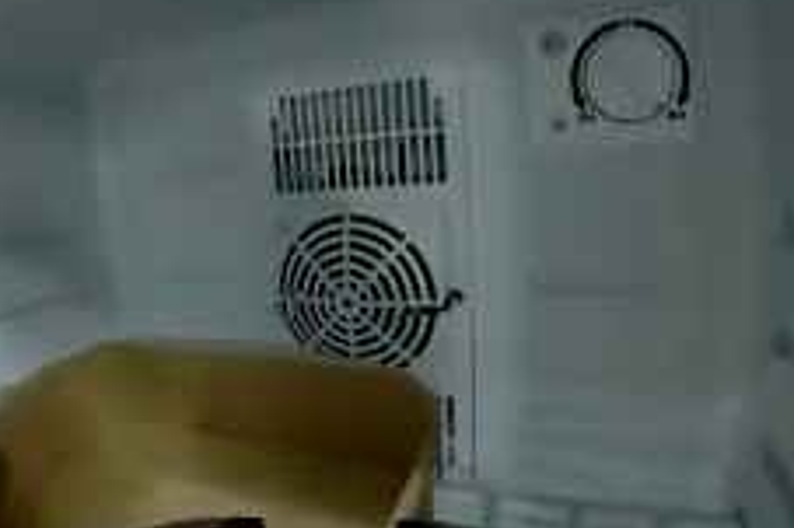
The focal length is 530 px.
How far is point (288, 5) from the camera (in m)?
0.227
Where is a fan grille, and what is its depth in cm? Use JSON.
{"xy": [358, 288], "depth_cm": 24.3}
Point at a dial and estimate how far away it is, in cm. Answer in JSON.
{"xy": [631, 75], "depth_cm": 18.2}
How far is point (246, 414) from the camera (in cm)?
16.8
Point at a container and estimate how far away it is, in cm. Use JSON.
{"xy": [204, 442], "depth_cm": 17.6}
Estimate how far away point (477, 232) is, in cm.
22.4
